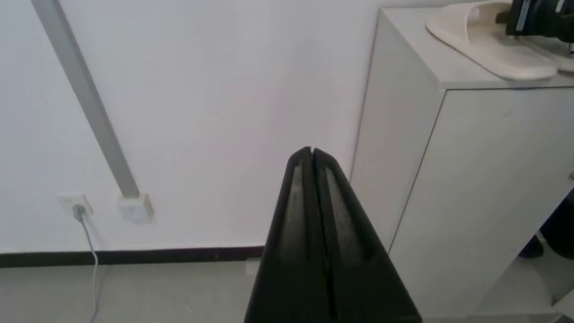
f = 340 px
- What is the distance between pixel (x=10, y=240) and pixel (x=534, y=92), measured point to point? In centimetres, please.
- 144.6 centimetres
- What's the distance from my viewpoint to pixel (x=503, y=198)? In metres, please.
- 0.569 metres
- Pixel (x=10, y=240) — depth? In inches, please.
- 42.9 inches
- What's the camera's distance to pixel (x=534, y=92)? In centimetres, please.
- 43.3 centimetres
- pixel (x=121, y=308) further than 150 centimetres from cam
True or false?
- false
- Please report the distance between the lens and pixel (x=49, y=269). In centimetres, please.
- 117.0 centimetres
